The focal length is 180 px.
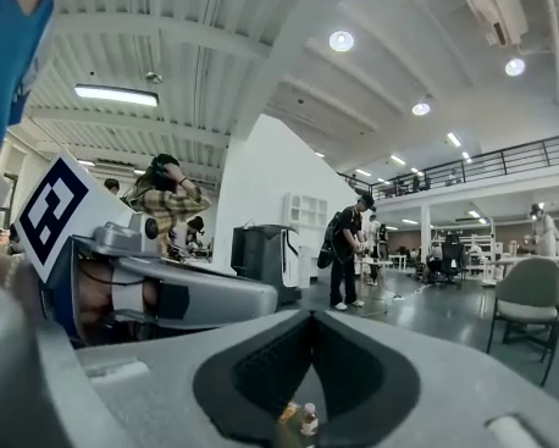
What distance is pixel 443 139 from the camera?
4.773 metres

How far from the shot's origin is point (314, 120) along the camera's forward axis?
6.831 metres

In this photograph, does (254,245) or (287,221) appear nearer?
(254,245)

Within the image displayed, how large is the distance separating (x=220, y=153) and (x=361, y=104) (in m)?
5.490

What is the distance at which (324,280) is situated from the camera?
4.079 metres

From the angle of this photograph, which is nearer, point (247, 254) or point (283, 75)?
point (283, 75)

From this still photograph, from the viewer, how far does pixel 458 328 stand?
3.947 ft

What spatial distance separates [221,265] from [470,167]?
281.96 inches

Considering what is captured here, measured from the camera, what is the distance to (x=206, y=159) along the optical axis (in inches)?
162.27

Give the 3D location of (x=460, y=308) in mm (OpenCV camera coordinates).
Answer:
(2481, 1246, 1694)

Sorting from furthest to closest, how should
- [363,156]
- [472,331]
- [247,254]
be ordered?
[363,156] > [247,254] > [472,331]

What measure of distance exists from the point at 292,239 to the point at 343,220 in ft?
2.457

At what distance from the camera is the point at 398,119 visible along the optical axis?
5.801 m

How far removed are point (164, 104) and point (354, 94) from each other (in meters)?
5.969

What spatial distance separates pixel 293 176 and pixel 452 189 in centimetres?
477.3

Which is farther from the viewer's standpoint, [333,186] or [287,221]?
[333,186]

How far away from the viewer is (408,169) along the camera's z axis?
7488 mm

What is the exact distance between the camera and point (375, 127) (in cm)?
657.4

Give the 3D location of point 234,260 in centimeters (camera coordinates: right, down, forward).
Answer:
(-65.4, 53.0, 268.4)

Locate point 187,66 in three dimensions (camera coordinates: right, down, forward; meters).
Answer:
(-1.086, -1.682, 1.591)

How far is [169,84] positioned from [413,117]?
769.8 cm

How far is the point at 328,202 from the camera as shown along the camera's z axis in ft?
13.990

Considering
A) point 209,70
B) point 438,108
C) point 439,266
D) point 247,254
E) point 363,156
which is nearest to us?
point 209,70
